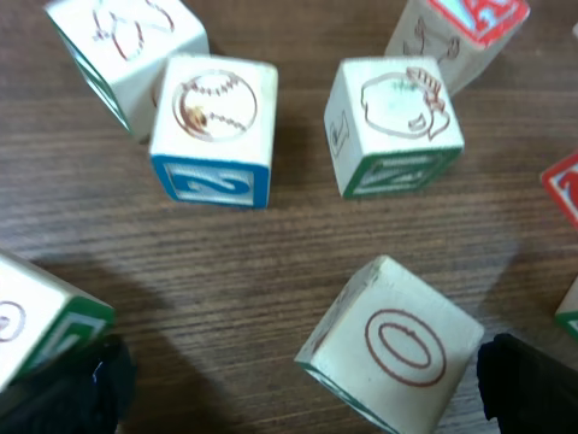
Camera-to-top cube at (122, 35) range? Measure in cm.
It's 11.0 cm away.
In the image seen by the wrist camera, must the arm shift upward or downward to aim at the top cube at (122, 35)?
Up from the camera's view.
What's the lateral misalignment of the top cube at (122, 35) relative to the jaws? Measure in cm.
5.3 cm left, roughly.
